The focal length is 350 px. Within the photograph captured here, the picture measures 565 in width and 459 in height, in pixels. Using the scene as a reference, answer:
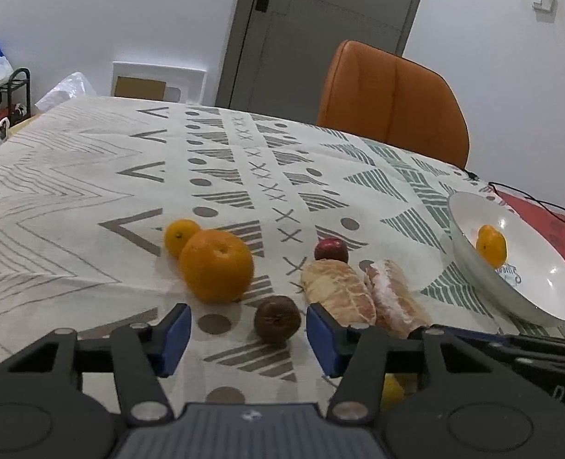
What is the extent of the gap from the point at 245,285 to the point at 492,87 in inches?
51.49

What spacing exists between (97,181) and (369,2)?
169.2cm

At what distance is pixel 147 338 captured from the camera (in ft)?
0.308

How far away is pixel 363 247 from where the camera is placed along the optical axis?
277 millimetres

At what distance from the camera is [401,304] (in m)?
0.208

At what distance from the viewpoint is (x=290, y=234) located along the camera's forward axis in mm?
258

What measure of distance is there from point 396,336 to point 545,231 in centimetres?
55.7

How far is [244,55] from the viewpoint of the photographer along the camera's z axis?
1473 millimetres

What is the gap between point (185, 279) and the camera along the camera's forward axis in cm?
18.1

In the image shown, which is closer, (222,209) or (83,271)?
(83,271)

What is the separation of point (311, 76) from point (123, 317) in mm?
1659

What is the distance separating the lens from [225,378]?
0.509ft

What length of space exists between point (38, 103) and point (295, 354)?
1595 mm

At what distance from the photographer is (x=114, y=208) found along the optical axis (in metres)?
0.224

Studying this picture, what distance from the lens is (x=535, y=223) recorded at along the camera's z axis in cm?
53.1

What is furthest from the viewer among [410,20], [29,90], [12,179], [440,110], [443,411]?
[410,20]

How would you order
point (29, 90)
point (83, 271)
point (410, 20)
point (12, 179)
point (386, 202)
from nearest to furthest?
point (83, 271) < point (12, 179) < point (386, 202) < point (29, 90) < point (410, 20)

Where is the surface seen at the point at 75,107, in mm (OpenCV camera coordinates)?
(-265, -160, 365)

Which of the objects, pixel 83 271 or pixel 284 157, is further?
pixel 284 157

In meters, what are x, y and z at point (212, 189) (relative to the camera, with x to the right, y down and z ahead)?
(-0.058, -0.033, 0.280)

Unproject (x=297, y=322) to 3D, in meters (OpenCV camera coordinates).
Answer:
(0.009, 0.050, 0.180)

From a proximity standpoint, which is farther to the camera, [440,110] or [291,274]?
[440,110]

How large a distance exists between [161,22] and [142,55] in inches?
7.30
